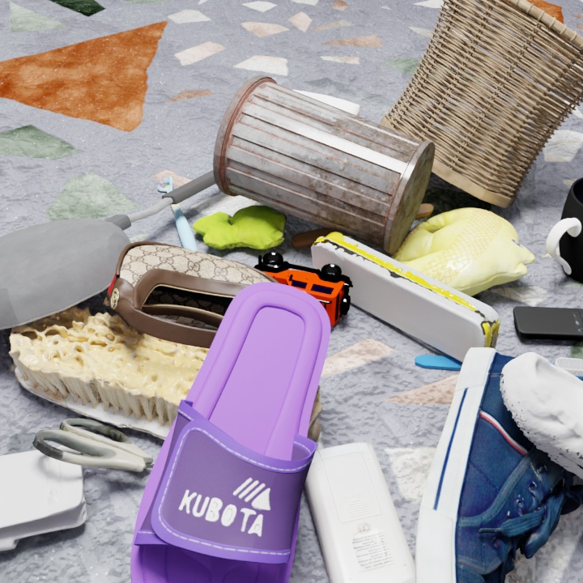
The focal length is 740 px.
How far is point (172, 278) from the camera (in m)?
0.607
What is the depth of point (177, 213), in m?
0.817
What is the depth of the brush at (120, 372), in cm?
61.5
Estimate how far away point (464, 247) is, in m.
0.764
